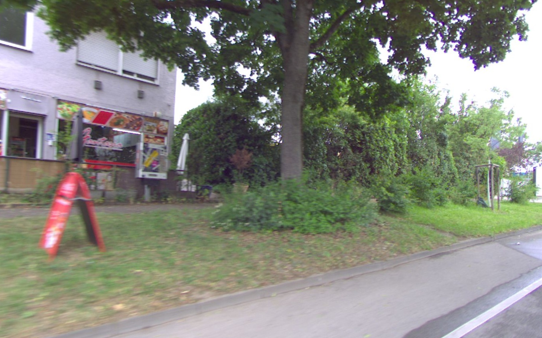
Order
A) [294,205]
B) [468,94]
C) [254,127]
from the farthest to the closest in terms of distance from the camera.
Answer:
[468,94]
[254,127]
[294,205]

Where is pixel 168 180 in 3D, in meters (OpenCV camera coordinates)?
(-3.33, 0.35, 12.65)

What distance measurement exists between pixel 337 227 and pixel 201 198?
590cm

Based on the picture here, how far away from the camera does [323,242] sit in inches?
288

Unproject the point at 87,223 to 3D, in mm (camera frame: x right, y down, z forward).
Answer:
(-3148, 889, 6496)

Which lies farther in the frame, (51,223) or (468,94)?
(468,94)

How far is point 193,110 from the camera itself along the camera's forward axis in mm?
16706

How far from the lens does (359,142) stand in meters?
20.3

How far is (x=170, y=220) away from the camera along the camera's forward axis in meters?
7.32

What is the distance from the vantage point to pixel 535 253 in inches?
358

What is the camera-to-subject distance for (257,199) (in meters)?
7.26

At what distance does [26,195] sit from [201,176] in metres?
5.31

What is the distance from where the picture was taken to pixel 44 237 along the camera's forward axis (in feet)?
16.8

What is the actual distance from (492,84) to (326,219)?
1332cm

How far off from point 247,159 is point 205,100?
3.48 metres

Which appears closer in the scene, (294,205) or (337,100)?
(294,205)

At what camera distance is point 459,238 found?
399 inches

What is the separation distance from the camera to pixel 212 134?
15.2m

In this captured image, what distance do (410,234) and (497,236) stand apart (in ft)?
12.7

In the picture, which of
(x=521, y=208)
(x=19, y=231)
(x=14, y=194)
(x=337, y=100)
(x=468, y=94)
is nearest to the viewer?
(x=19, y=231)

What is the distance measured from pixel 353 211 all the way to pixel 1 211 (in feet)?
24.4

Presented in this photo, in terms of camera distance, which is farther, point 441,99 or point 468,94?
point 468,94

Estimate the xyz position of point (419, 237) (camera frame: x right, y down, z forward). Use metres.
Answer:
(3.29, 1.48, 9.18)
